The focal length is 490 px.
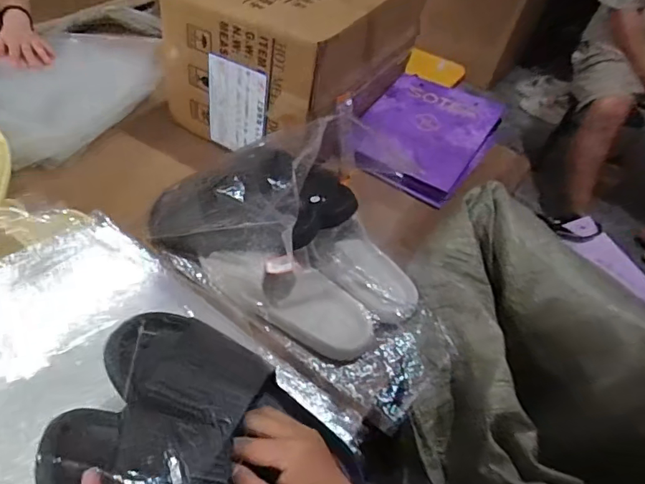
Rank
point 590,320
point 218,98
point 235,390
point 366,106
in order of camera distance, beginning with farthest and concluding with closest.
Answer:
point 366,106, point 218,98, point 590,320, point 235,390

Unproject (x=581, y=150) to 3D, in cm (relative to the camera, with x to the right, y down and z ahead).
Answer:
(73.0, -26.1, 154.0)

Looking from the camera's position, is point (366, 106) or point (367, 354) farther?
point (366, 106)

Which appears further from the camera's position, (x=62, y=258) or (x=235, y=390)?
(x=62, y=258)

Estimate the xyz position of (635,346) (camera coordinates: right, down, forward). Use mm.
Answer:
(353, 122, 618)

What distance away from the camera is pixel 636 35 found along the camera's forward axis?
1.50 m

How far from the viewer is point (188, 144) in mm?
814

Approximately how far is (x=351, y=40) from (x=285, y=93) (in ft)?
0.38

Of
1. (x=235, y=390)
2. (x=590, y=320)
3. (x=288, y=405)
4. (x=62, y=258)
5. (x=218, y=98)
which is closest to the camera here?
(x=235, y=390)

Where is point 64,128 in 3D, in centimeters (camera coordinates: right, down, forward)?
(-42.7, -18.8, 76.0)

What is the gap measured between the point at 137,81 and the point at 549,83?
6.354 feet

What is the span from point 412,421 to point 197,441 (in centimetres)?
32.7

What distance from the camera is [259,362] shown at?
432 millimetres

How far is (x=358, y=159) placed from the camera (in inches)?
31.90

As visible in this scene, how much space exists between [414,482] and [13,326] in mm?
490

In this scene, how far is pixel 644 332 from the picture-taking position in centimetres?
58.7

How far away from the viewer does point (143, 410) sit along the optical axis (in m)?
0.35

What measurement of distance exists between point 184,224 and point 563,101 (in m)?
1.98

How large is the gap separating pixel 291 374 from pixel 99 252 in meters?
0.28

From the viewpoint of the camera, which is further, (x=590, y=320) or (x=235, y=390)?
(x=590, y=320)

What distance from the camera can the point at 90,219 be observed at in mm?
614

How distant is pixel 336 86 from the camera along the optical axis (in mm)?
722

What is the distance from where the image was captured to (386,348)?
617mm
